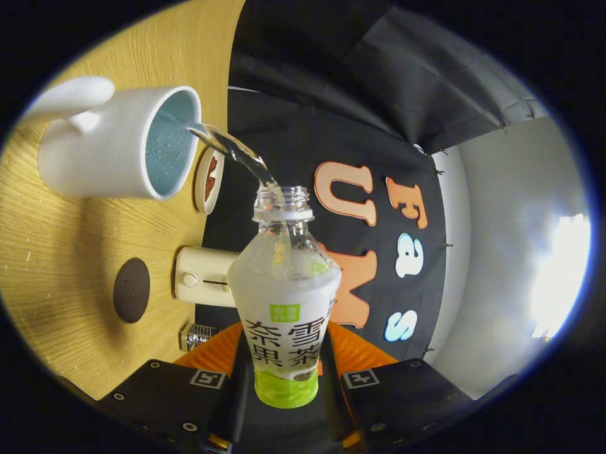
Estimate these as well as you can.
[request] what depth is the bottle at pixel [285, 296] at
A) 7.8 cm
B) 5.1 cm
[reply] A
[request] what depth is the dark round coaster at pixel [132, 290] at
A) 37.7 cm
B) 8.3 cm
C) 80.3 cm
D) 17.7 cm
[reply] D
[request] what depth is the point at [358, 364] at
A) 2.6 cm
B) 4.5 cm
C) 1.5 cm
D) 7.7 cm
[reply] D
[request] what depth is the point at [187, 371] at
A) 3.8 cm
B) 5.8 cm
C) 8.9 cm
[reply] B
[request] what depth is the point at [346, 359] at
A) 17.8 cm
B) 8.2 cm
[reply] B
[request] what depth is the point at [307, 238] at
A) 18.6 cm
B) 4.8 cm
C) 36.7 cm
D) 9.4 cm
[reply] D
